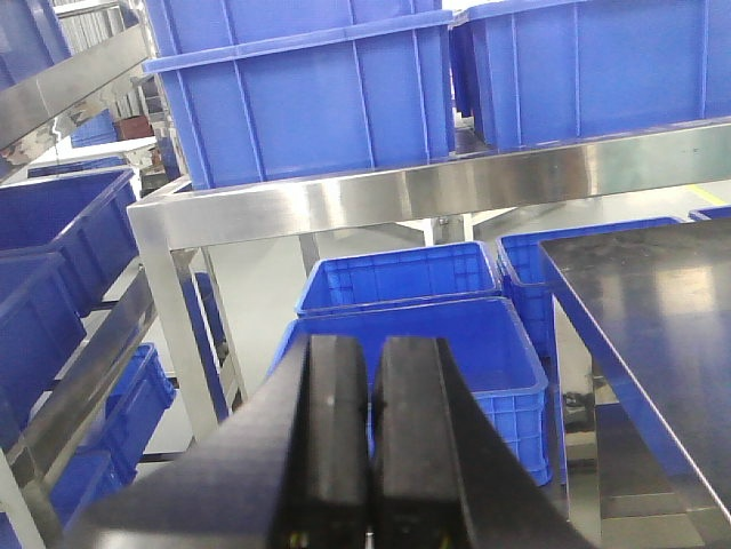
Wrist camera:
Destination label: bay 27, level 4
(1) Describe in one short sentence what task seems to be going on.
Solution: The gripper seems to be working around blue plastic bins on metal tables, though the exact task isn't clear.
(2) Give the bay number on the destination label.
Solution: Bay 27
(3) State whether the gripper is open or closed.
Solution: Closed, or nearly so
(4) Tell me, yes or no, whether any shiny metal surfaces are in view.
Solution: Yes, there are shiny metal surfaces in view.
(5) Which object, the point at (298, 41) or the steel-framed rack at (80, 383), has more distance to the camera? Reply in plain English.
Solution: Between the point at (298, 41) and the steel-framed rack at (80, 383), the more distant from the lens is the steel-framed rack at (80, 383).
